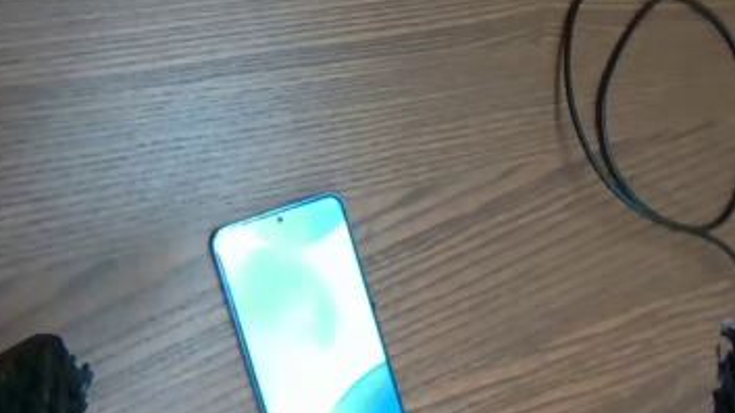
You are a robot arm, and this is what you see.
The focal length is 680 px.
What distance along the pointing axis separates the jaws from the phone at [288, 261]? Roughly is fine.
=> 23 cm more.
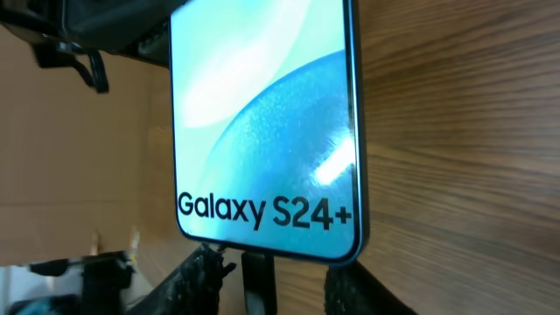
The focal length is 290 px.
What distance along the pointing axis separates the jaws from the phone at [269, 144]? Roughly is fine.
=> 1 cm more.
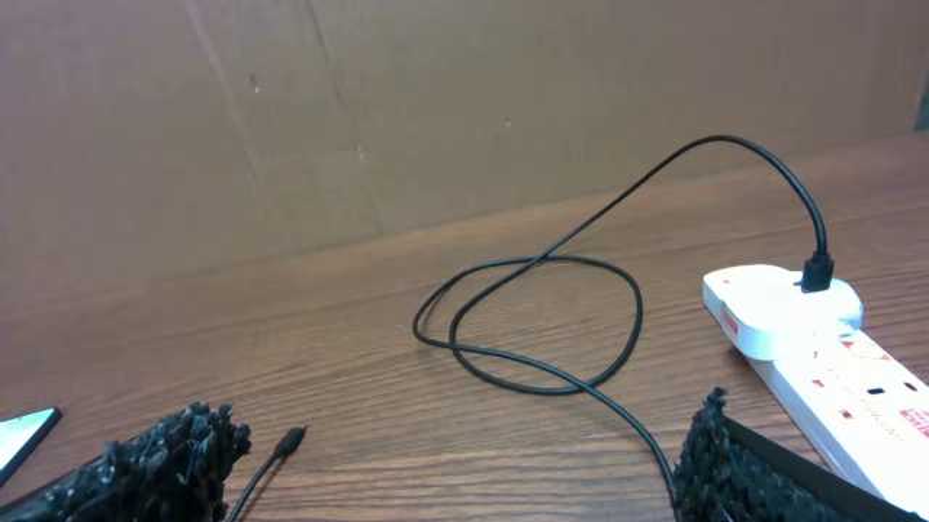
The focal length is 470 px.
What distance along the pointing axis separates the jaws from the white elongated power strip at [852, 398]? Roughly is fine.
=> 13 cm more.
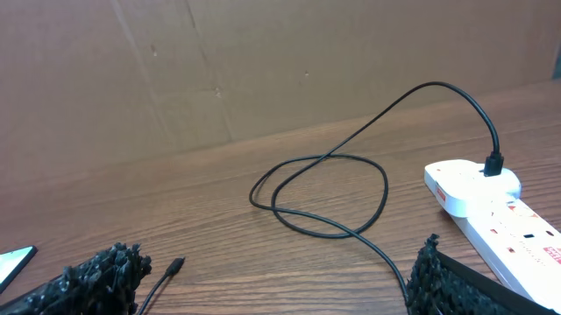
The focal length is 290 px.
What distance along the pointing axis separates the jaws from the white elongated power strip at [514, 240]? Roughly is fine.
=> 13 cm more.
